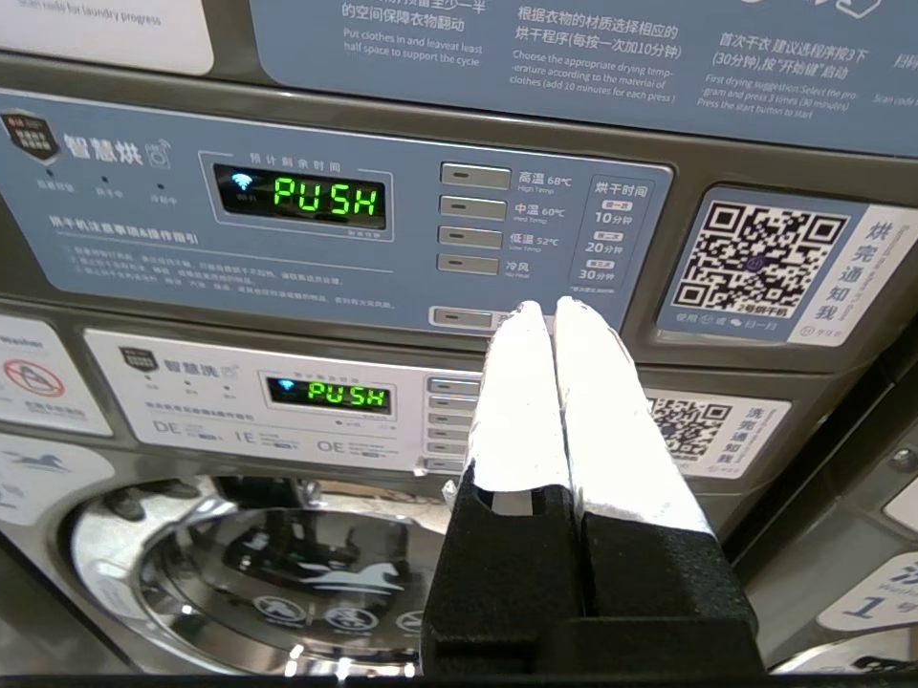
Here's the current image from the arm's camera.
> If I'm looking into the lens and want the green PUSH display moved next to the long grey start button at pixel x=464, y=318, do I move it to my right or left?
Left
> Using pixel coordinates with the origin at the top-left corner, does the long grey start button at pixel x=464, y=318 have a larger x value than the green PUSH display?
Yes
